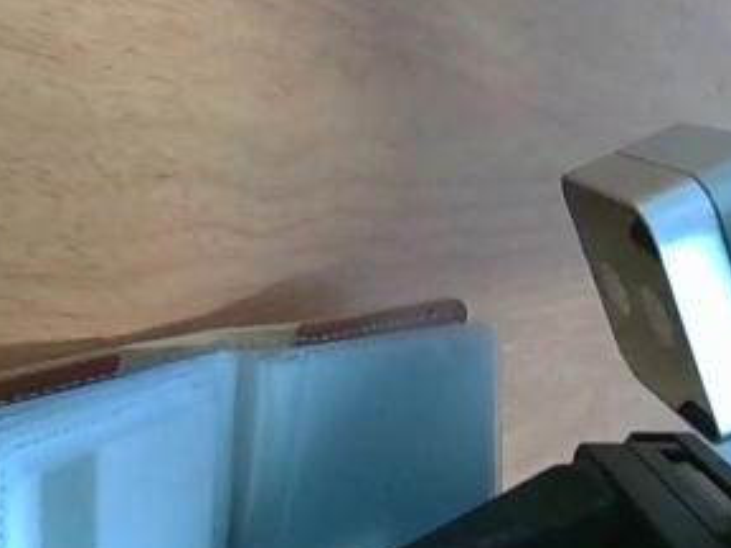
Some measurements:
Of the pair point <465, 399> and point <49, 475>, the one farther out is point <465, 399>.
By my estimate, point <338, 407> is 183 mm from the camera.
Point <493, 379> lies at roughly 220 mm from the camera.
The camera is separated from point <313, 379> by 177 mm.
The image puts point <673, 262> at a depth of 151 mm.
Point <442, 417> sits 207 mm from the camera.
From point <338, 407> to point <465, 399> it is 39 mm.
